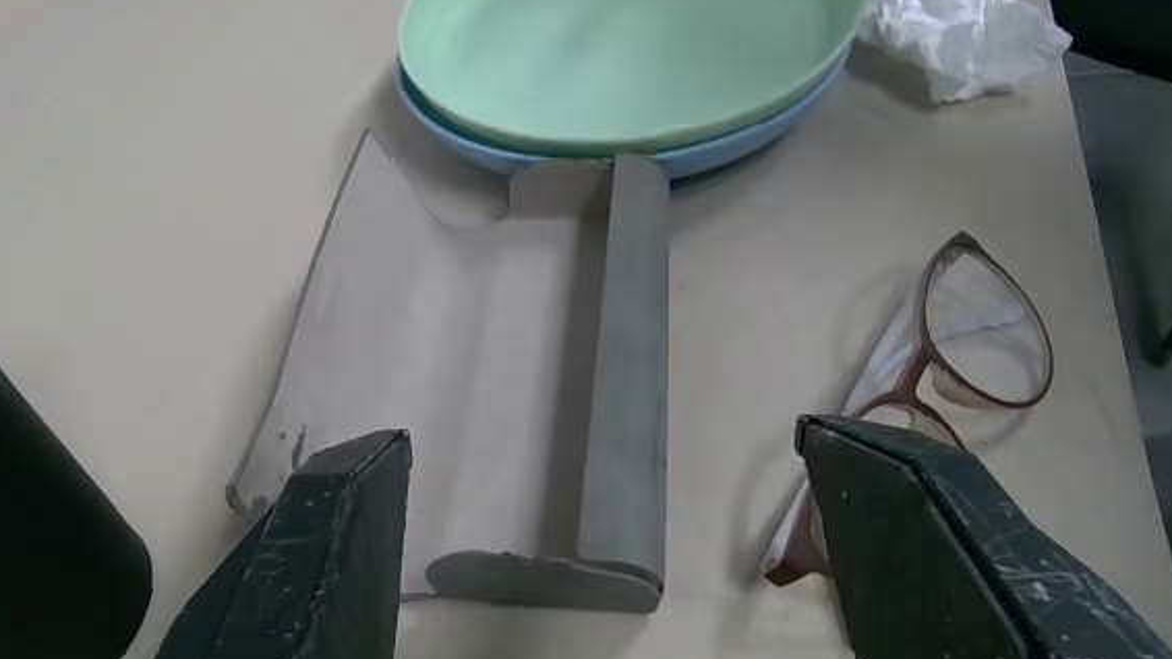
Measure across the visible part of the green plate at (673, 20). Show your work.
Physical size ≈ 17.9 cm
Edge pixels: (399, 35), (858, 11)
Size in the image = √((858 - 399)² + (35 - 11)²) = 460 px
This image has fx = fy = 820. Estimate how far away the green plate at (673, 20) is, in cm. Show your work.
Distance from the camera = focal length × physical size / size in the image = 820 × 17.9 / 460 = 31.9 cm
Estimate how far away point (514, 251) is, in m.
0.271
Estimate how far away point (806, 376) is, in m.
0.227
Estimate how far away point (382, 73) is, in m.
0.365
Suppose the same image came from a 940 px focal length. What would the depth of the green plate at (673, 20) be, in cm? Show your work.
Distance from the camera = focal length × physical size / size in the image = 940 × 17.9 / 460 = 36.6 cm
